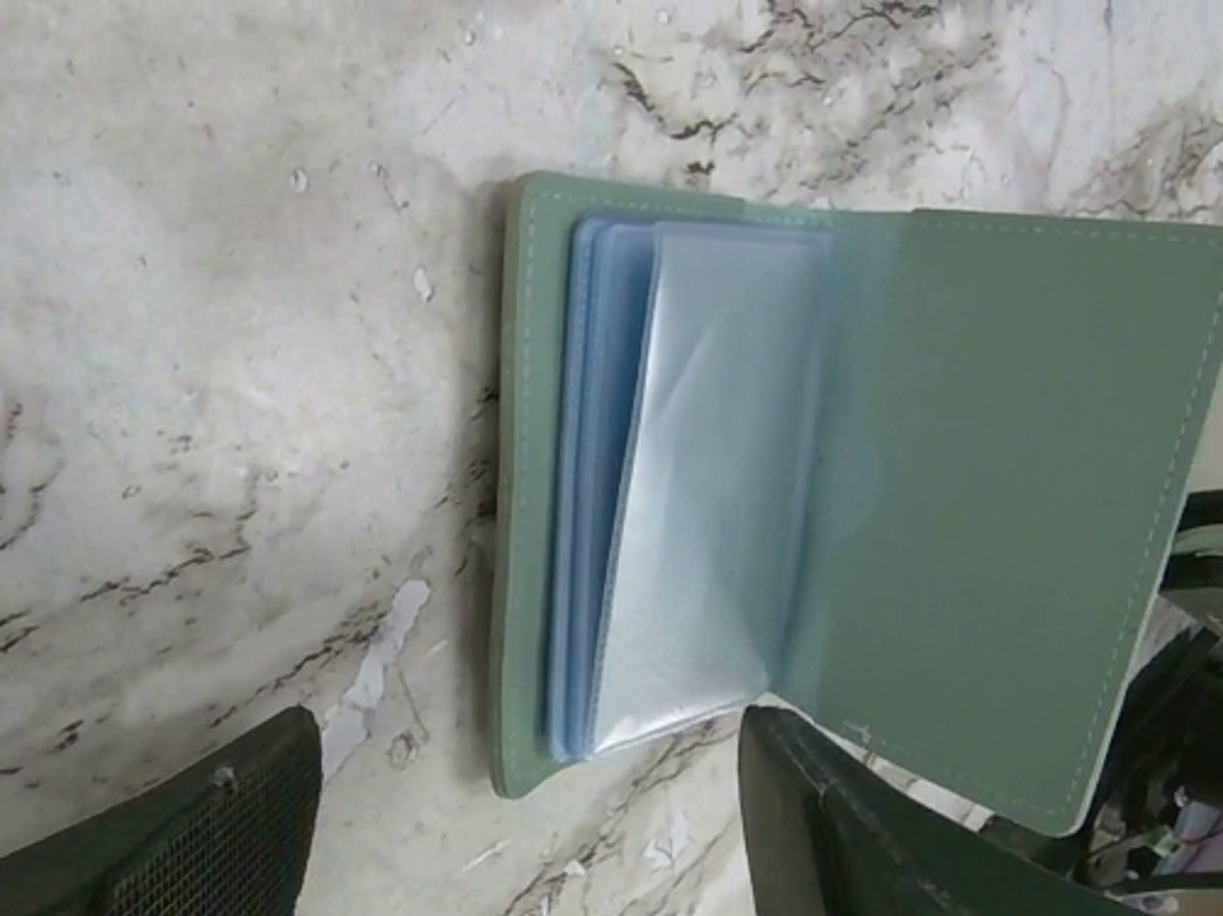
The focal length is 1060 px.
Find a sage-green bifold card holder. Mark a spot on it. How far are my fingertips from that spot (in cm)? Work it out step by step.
Where the fingertips would meet: pixel (527, 730), depth ~ 14.9 cm
Sage-green bifold card holder: pixel (853, 412), depth ~ 19.7 cm
Forward = object depth - fingertip depth = 19.7 - 14.9 = 4.8 cm
Right of the fingertips ~ 5.8 cm
Down from the fingertips ~ -5.3 cm
Straight-line distance = sqrt(forward**2 + right**2 + down**2) = sqrt(4.8**2 + 5.8**2 + (-5.3)**2) = 9.2 cm
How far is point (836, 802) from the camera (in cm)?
10.4
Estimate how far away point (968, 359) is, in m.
0.179
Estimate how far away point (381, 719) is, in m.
0.172
